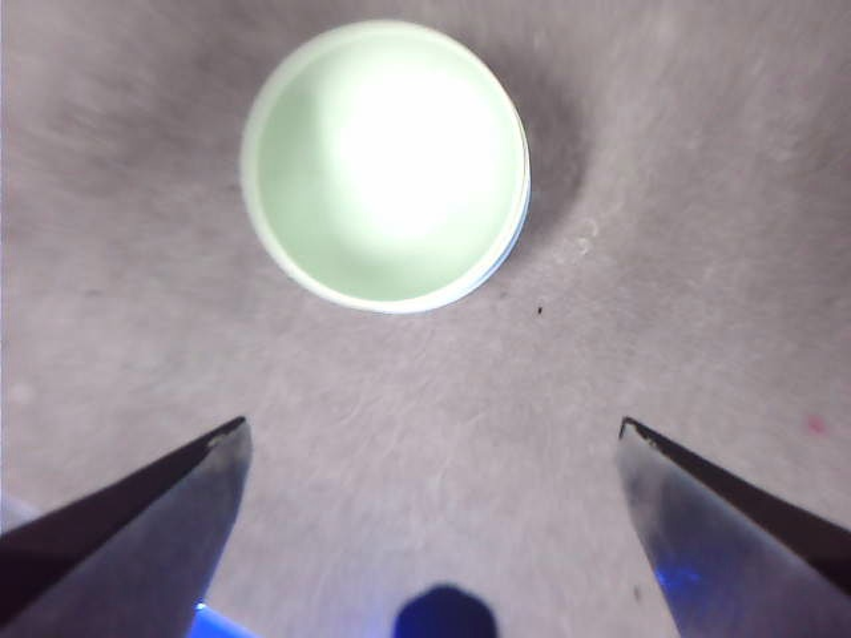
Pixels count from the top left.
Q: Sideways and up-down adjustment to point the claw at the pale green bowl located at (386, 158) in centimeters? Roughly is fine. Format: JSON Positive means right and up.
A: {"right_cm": -3, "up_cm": 3}
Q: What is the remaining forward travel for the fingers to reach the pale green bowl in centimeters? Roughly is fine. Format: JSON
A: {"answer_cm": 26}
